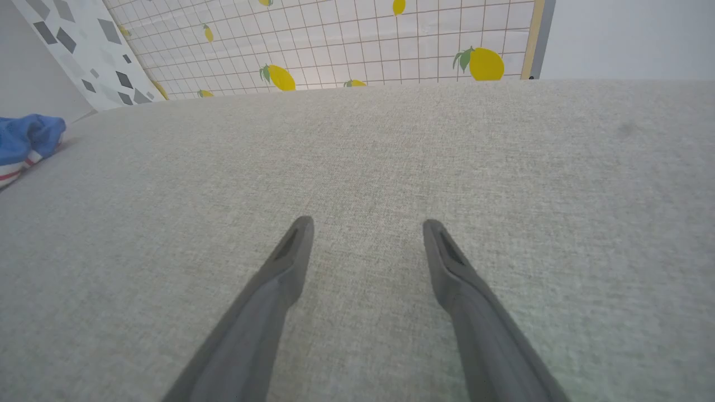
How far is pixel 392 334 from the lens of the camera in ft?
0.288

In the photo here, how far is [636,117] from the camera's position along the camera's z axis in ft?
0.524

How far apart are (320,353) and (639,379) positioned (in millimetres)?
89

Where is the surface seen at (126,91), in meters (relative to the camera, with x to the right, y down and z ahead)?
(-0.967, -0.450, 1.113)

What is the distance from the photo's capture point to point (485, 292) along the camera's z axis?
2.86 inches

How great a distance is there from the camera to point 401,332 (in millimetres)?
88

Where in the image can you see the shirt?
(27, 136)

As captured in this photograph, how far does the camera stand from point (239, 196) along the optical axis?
15.9 cm

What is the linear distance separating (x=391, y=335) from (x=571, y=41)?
3.169 ft

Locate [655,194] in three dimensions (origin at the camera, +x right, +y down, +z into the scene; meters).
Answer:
(0.126, -0.002, 0.113)

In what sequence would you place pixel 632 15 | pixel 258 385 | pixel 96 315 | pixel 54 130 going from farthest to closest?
pixel 632 15 → pixel 54 130 → pixel 96 315 → pixel 258 385

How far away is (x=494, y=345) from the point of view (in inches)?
2.38

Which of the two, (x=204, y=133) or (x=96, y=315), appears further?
(x=204, y=133)

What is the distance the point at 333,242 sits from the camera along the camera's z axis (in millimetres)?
121

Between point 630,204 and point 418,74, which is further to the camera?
point 418,74

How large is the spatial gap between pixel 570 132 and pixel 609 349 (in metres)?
0.125

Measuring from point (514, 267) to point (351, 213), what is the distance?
7.1 centimetres

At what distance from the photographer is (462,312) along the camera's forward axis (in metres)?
0.072
